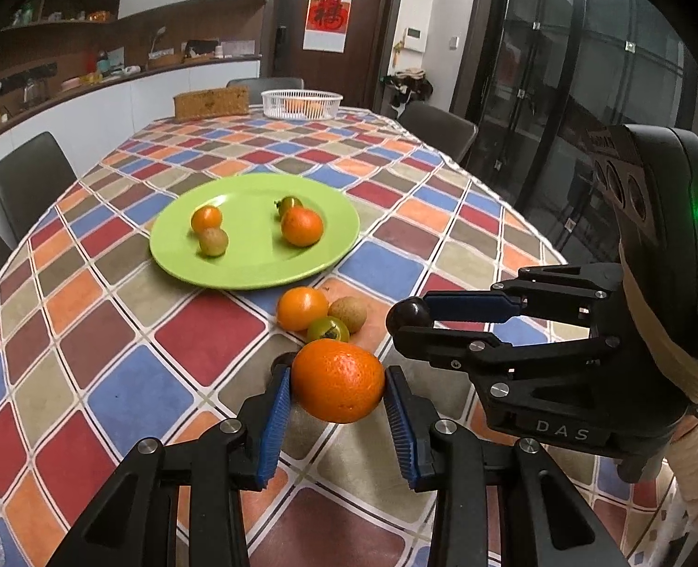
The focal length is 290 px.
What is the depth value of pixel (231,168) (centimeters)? 41.9 cm
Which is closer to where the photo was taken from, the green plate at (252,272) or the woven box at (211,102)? the green plate
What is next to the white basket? A brown, woven-looking box is next to the white basket on the table.
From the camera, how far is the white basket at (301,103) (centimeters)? 69.0 cm
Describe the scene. A black gripper holds an orange fruit over a long table with a colorful tile-patterned cover. Small round fruits sit on a green plate and on the table nearby, with a basket and a brown box at the far end. Dark chairs surround the table, and a kitchen counter and a door are in the background.
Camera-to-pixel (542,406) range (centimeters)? 7.2 cm
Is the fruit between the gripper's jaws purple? No, it's orange.
